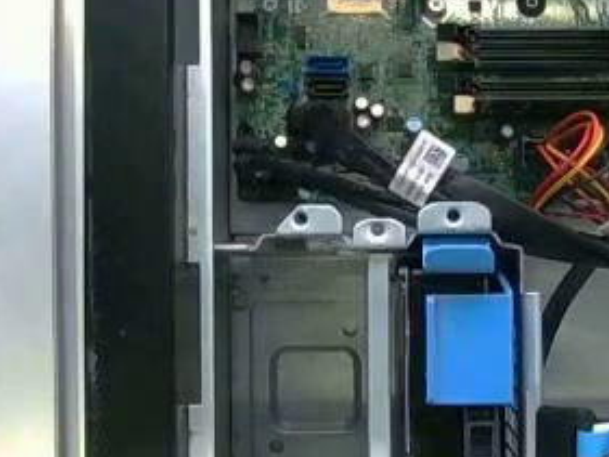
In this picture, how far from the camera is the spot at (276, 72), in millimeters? 348 mm
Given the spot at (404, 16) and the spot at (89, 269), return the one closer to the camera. The spot at (89, 269)
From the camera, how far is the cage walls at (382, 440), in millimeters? 204 mm
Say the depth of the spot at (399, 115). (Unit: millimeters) 343 mm
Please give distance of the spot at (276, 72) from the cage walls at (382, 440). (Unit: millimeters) 186 mm
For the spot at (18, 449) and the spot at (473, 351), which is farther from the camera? The spot at (18, 449)
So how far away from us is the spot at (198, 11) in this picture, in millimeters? 198 mm
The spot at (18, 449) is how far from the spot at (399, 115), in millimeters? 212 mm
